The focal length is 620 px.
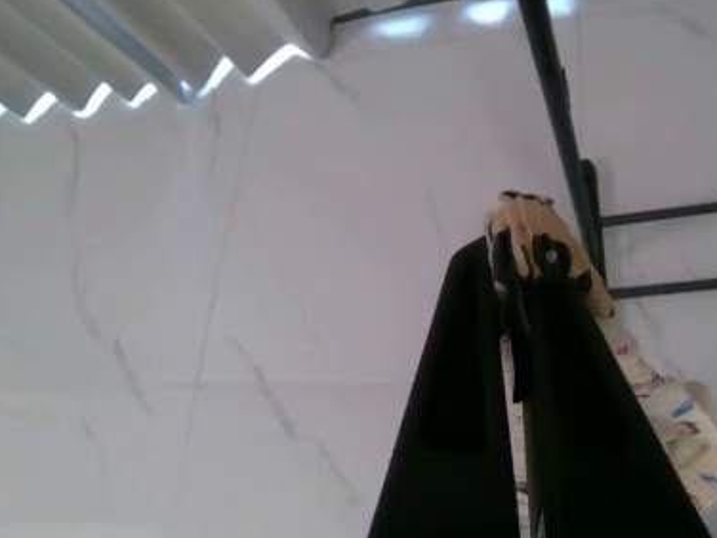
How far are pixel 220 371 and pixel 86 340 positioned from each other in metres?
0.371

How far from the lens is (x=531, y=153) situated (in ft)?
4.025

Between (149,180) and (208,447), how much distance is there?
696 mm

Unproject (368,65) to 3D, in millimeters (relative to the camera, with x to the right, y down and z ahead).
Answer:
(28, -478, 1471)

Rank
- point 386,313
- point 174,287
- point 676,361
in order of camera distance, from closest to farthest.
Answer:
point 676,361 → point 386,313 → point 174,287

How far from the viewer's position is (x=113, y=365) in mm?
1438

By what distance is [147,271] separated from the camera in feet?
4.922

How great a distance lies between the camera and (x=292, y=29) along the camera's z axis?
1.451 meters

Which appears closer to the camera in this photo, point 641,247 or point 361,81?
point 641,247

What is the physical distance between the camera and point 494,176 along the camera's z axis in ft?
4.066

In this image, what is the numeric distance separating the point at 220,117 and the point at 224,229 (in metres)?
0.318

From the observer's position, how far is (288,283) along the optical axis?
1339 mm

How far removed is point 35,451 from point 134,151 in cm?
73.8

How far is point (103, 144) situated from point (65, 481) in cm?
84.5

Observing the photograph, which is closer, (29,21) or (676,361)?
(676,361)

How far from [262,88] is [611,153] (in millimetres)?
864

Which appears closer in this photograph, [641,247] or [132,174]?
[641,247]

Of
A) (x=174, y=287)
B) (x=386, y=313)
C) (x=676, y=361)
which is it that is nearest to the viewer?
(x=676, y=361)

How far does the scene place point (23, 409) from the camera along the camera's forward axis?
148.9 cm

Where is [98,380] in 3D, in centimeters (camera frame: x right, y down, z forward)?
(-56.0, 24.4, 143.8)

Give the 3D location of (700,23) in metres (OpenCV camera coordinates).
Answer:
(0.695, -0.502, 1.174)

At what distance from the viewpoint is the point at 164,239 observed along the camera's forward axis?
1516 mm

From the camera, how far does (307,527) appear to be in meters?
1.120
